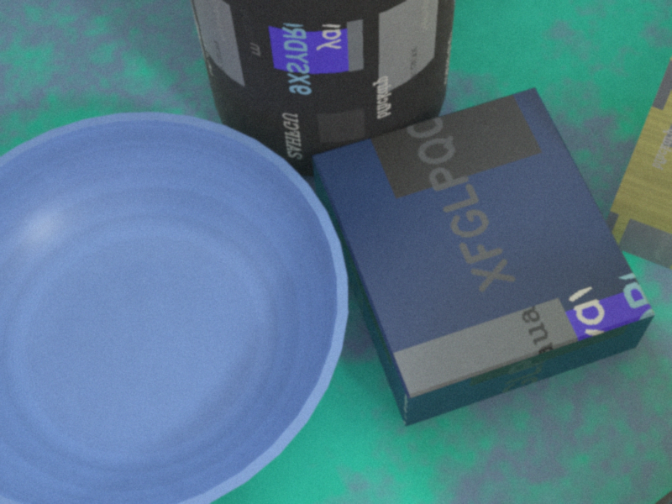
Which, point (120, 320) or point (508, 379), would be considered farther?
point (120, 320)

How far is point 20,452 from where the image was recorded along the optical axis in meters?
0.302

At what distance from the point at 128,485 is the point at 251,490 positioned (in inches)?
1.40

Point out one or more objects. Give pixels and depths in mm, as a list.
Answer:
- bowl [158,311]: 331 mm

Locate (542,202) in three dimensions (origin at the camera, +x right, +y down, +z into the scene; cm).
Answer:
(6.2, -1.5, 31.8)

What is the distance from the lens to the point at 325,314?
306mm

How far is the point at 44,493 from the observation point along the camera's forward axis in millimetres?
289

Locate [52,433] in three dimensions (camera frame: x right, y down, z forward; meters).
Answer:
(-0.083, 0.053, 0.312)

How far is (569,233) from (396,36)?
3.06 inches

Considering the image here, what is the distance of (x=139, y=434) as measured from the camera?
0.313 metres

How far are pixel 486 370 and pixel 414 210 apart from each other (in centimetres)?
5.4

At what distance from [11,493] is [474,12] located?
0.228 m

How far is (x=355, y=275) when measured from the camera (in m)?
0.317

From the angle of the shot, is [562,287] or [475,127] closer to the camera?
[562,287]

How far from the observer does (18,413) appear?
0.313m

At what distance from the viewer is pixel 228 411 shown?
0.314 meters

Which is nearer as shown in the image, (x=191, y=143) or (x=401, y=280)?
(x=401, y=280)

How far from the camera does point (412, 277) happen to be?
30.8cm
